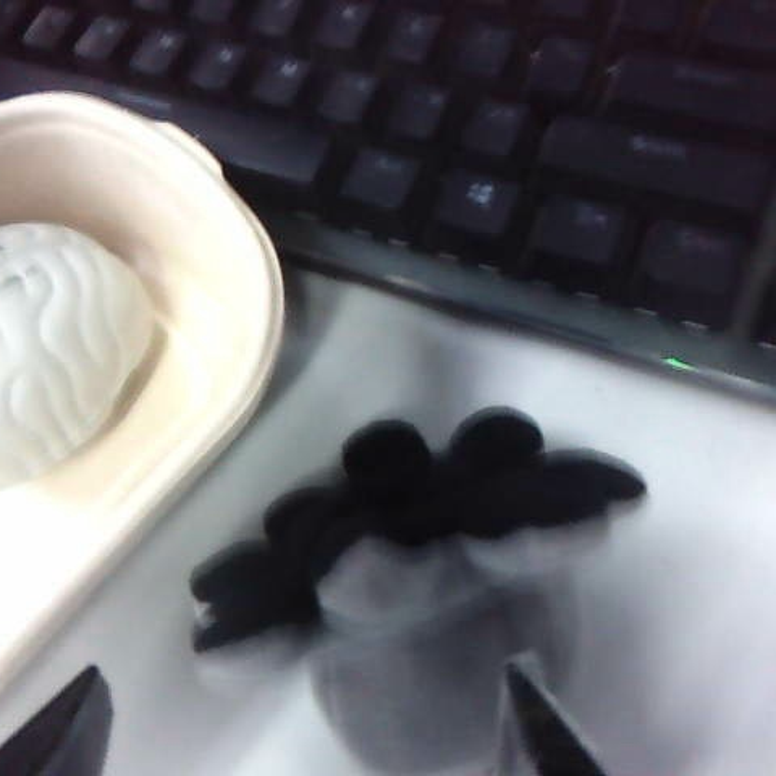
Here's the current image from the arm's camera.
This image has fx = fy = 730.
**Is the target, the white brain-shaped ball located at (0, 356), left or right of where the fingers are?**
Left

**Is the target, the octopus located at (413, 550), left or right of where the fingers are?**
Right

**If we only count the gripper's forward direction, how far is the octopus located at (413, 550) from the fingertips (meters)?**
0.017 meters

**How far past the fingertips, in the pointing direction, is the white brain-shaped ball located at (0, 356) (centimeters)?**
7.9 centimeters

